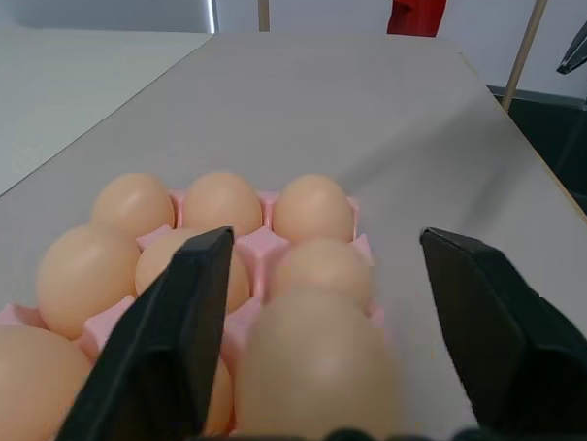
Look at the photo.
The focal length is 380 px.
### What's the camera's distance to the spot at pixel (446, 69), in inches? Roughly is fine.
18

### what depth is the egg at pixel (314, 376) at
In inches, please. Roughly is fine.
4

### Find out if the spot at pixel (25, 327) is farther than 9.1in from the camera
No

### Compute the depth of the spot at pixel (1, 361) in camera coordinates. In inches, please. Roughly is fine.
4

